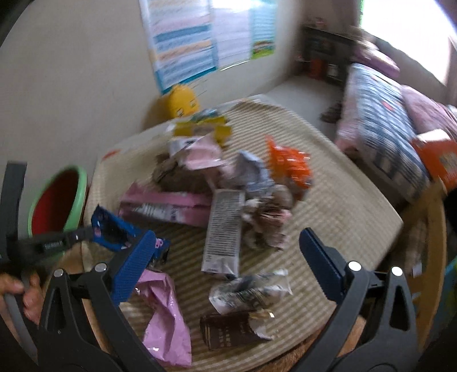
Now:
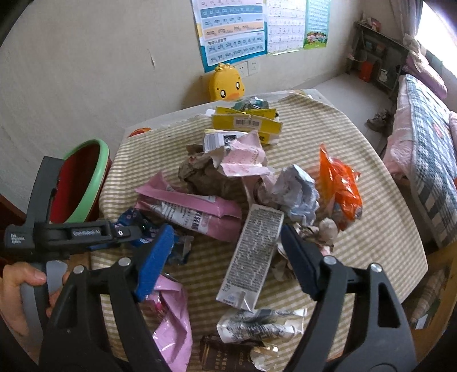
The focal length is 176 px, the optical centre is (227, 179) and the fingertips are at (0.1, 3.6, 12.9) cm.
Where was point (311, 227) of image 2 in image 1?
[268, 197]
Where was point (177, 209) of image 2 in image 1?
[156, 207]
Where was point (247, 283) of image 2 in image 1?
[224, 250]
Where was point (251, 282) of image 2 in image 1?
[228, 249]
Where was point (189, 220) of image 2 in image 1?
[167, 214]
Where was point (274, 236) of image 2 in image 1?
[238, 209]
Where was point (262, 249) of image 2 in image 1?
[231, 221]
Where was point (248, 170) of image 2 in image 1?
[207, 163]
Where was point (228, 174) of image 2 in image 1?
[191, 169]
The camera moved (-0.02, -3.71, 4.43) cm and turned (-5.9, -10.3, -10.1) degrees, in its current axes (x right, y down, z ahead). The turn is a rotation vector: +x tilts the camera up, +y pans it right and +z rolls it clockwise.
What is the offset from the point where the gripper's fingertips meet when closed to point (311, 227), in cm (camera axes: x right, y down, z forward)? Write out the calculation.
Same point in image 1: (268, 197)
Lens distortion: too large to triangulate
Estimated depth ≈ 16.1 cm
Right of the camera ≈ 8.6 cm
Down from the camera ≈ 4.9 cm
From the fingertips = (right, down, depth) − fingertips = (8.6, 4.9, 16.1) − (0.1, 3.6, 12.9) = (8.5, 1.3, 3.2) cm
Would the fingertips close on that exact spot? no
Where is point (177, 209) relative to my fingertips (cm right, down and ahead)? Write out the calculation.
Same point in image 1: (156, 207)
Lens distortion: small
Without the rotation = (156, 207) rotated by (5.9, 10.3, 10.1) degrees = (189, 178)
Disparity in y = 178 − 209 = -31 px
Pixels from centre = 178 − 179 = -1 px
Depth = (focal length × move down − pixels from centre × move ahead) ÷ disparity = (176 × (-3.71) − (-1) × 4.43) ÷ (-31) = (-652.96 − (-4.43)) ÷ (-31) = -648.53 ÷ (-31) = 20.9 cm
Right of the camera ≈ -6.2 cm
Down from the camera ≈ 3.8 cm
From the fingertips = (right, down, depth) − fingertips = (-6.2, 3.8, 20.9) − (0.1, 3.6, 12.9) = (-6.3, 0.2, 8.0) cm
Would the fingertips close on that exact spot? no
